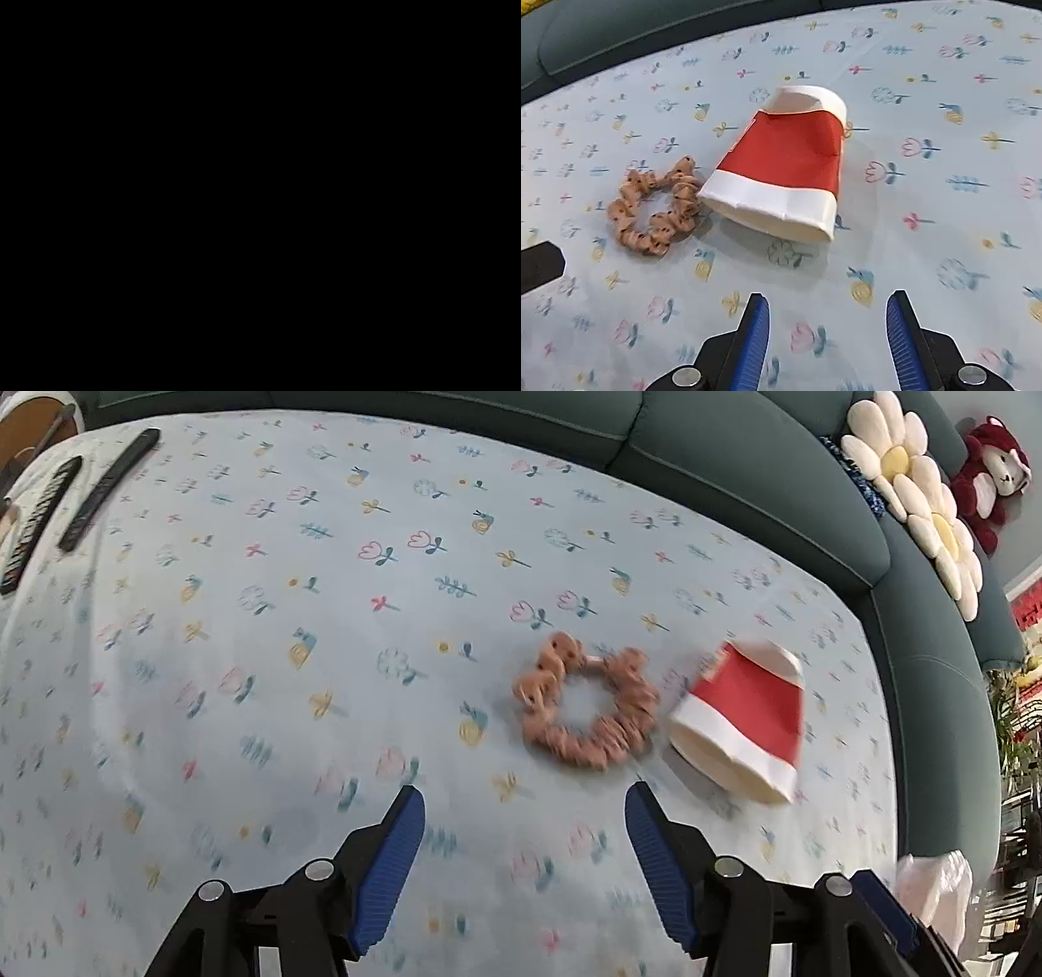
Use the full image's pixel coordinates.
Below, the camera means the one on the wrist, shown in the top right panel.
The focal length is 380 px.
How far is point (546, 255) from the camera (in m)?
0.142
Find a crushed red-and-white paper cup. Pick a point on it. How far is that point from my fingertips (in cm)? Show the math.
Where the fingertips would meet: pixel (830, 316), depth ≈ 12.9 cm
Crushed red-and-white paper cup: pixel (788, 174), depth ≈ 20.6 cm
Forward = object depth - fingertip depth = 20.6 - 12.9 = 7.7 cm
Right of the fingertips ≈ -2.2 cm
Down from the fingertips ≈ -5.7 cm
Distance = sqrt(forward^2 + right^2 + down^2) = sqrt(7.7^2 + (-2.2)^2 + (-5.7)^2) = 9.8 cm
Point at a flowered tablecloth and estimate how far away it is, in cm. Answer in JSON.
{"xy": [1008, 229], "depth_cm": 19.8}
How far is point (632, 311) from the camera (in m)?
0.217
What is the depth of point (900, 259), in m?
0.203
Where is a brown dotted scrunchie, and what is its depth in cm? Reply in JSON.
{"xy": [657, 207], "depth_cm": 25.4}
